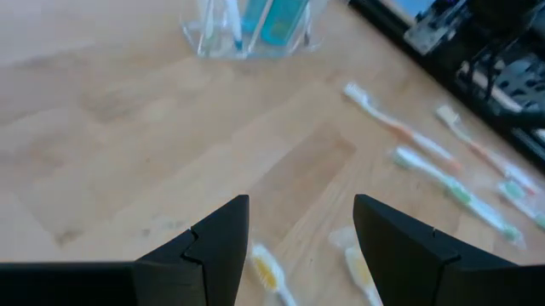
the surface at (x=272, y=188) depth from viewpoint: 9.2 in
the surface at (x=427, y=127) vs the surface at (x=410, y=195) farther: the surface at (x=427, y=127)
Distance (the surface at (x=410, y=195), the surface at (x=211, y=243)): 11.1 in
